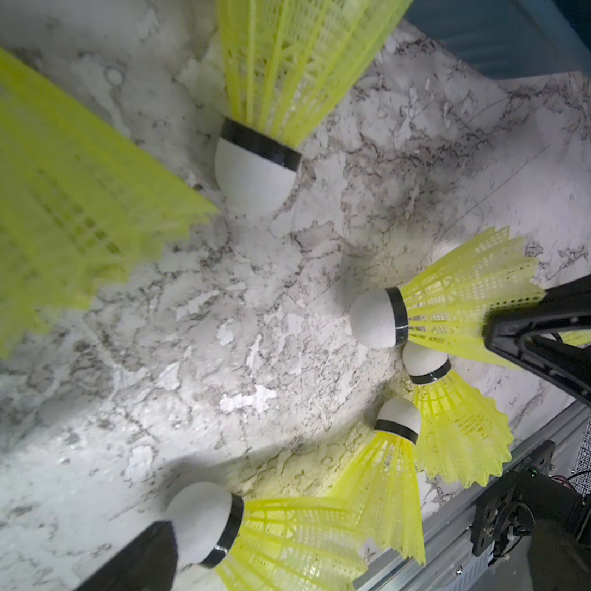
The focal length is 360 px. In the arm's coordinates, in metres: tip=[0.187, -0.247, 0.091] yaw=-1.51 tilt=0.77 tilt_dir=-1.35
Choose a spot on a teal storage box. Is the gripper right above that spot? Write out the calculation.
Teal storage box: at (510, 37)
Going straight down, the gripper lands at: (210, 413)
Offset right in the picture ≈ 0.127 m
Offset up in the picture ≈ 0.136 m
Picture right, in the arm's axes = (cos(yaw), sin(yaw)) = (cos(-1.51), sin(-1.51)) = (0.061, -0.998)
Picture up, in the arm's axes = (-sin(yaw), cos(yaw)) = (0.998, 0.061)
Move = offset right · picture right + offset up · picture up = 0.127 · (0.061, -0.998) + 0.136 · (0.998, 0.061) = (0.143, -0.118) m
New position = tip + move = (0.187, -0.247) + (0.143, -0.118) = (0.330, -0.365) m
Distance to move = √(0.143² + (-0.118)²) = 0.185 m
Lined up (within 0.02 m)? 0.185 ≥ 0.02, so no
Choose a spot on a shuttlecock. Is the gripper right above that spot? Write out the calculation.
Shuttlecock: at (300, 48)
Going straight down, the gripper lands at: (210, 413)
Offset right in the picture ≈ 0.024 m
Offset up in the picture ≈ 0.114 m
Picture right, in the arm's axes = (cos(yaw), sin(yaw)) = (cos(-1.51), sin(-1.51)) = (0.061, -0.998)
Picture up, in the arm's axes = (-sin(yaw), cos(yaw)) = (0.998, 0.061)
Move = offset right · picture right + offset up · picture up = 0.024 · (0.061, -0.998) + 0.114 · (0.998, 0.061) = (0.115, -0.017) m
New position = tip + move = (0.187, -0.247) + (0.115, -0.017) = (0.302, -0.264) m
Distance to move = √(0.115² + (-0.017)²) = 0.116 m
Lined up (within 0.02 m)? 0.116 ≥ 0.02, so no
